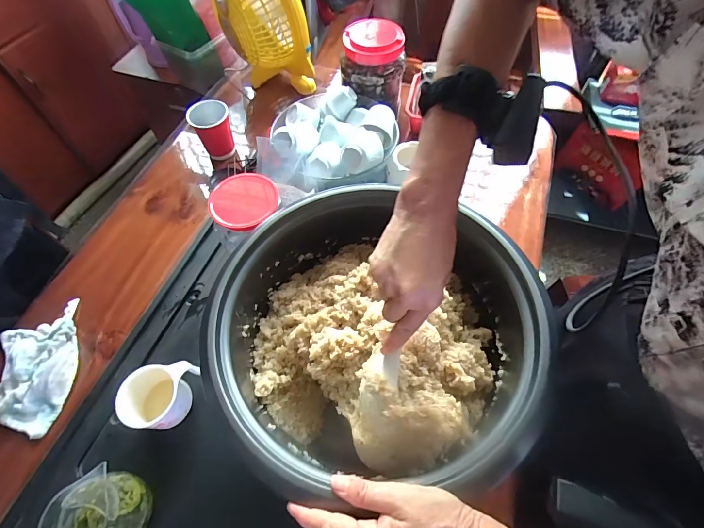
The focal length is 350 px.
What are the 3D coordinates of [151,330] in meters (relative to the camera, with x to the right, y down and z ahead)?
(-0.317, 0.106, 0.542)

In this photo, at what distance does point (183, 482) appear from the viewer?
1.524ft

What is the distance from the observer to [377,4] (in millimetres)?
1017

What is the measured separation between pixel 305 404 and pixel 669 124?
17.78 inches

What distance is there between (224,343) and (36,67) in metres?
1.232

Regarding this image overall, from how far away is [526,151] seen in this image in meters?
0.303

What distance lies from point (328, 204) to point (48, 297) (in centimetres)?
48.6

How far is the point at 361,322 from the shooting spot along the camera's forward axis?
1.435 ft

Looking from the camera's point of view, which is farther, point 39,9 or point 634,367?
point 39,9

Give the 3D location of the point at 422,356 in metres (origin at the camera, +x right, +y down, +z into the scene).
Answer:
(0.072, 0.095, 0.365)

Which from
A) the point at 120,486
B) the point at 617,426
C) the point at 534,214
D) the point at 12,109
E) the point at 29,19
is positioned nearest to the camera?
the point at 617,426

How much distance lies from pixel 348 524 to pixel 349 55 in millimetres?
671

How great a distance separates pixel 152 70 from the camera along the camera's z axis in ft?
2.886

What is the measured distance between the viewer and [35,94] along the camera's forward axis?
1084mm

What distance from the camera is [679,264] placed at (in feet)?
0.734

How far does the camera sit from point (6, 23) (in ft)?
3.071

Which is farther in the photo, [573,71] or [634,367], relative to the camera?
[573,71]

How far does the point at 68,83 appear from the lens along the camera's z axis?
3.665 ft

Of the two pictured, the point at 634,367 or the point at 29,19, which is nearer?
the point at 634,367

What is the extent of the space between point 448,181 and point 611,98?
1.040m

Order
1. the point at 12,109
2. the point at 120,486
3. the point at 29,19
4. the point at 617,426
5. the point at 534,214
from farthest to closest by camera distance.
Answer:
the point at 12,109 > the point at 29,19 > the point at 534,214 > the point at 120,486 > the point at 617,426

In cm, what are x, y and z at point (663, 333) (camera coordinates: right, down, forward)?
(19.8, 4.4, 23.3)

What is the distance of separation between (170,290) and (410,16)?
1048 mm
